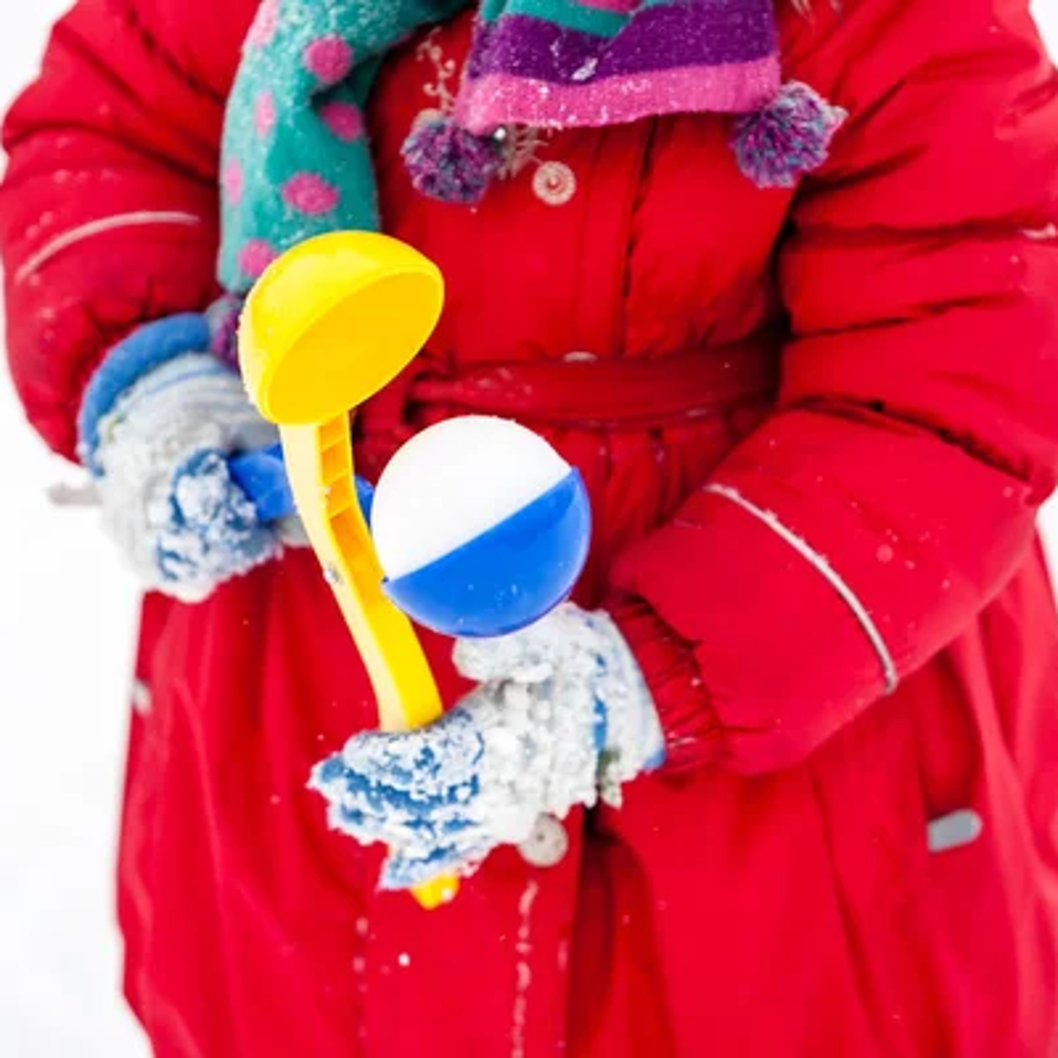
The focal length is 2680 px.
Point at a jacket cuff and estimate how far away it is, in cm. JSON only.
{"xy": [670, 683], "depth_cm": 99.7}
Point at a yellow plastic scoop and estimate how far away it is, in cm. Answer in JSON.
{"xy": [313, 398], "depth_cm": 85.8}
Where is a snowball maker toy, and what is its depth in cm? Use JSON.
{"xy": [429, 498], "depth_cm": 86.5}
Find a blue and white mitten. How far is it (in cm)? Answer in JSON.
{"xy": [501, 749], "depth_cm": 96.1}
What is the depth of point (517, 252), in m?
1.022
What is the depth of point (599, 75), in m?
0.957
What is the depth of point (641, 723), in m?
0.991
